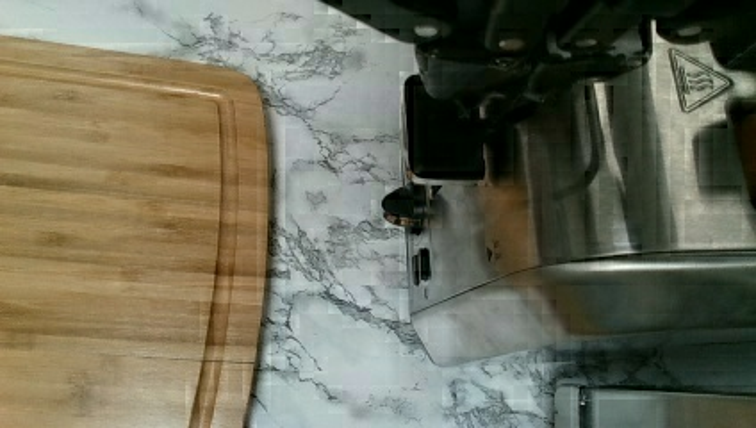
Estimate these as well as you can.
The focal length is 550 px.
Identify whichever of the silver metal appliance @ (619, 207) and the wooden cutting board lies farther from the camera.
The wooden cutting board.
